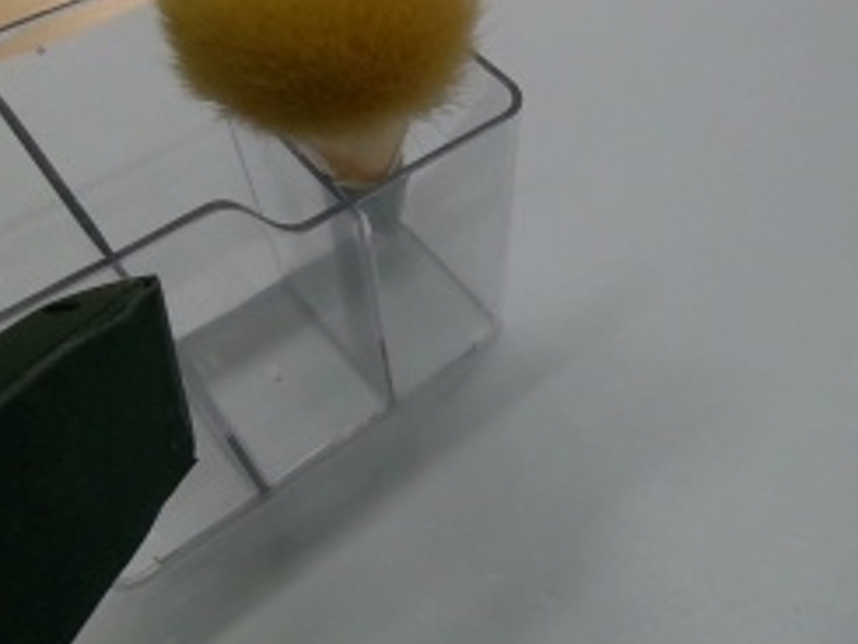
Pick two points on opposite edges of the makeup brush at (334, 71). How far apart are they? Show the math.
Physical size ≈ 2.8 cm
Edge pixels: (180, 71), (457, 71)
Apparent size = 457 − 180 = 277 px
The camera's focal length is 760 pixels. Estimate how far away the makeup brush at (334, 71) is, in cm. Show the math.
Distance = focal length × physical size / apparent size = 760 × 2.8 / 277 = 7.7 cm
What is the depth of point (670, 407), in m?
0.220
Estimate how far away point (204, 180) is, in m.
0.254
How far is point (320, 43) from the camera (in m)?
0.071
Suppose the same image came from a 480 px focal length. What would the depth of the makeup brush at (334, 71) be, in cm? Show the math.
Distance = focal length × physical size / apparent size = 480 × 2.8 / 277 = 4.9 cm
